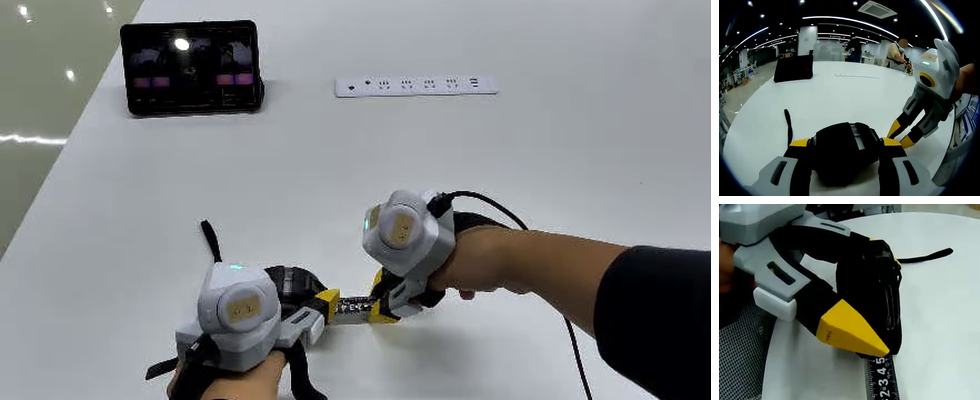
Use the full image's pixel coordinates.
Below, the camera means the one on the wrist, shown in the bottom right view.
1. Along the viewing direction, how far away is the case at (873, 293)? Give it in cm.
Around 11.6 cm.
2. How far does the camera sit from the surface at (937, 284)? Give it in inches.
Around 7.3 in.
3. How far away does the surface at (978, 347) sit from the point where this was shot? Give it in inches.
Around 4.6 in.
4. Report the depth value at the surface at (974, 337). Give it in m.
Around 0.125 m.
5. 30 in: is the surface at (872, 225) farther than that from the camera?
Nope.
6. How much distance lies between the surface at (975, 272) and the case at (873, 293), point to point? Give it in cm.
Around 19.0 cm.
